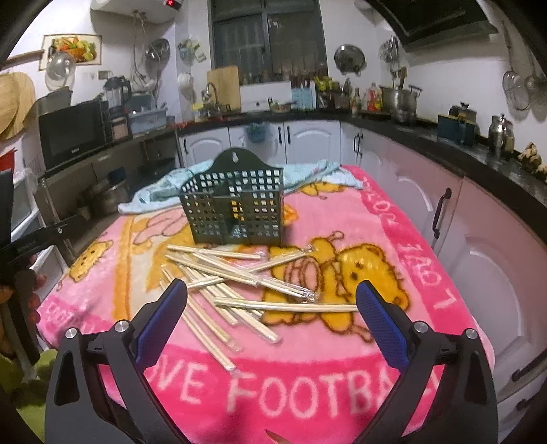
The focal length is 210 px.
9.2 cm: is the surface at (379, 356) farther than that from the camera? yes
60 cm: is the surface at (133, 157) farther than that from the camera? yes
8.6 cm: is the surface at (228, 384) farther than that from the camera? yes
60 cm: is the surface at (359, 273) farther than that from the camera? no
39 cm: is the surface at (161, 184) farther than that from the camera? yes
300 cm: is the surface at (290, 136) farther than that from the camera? no
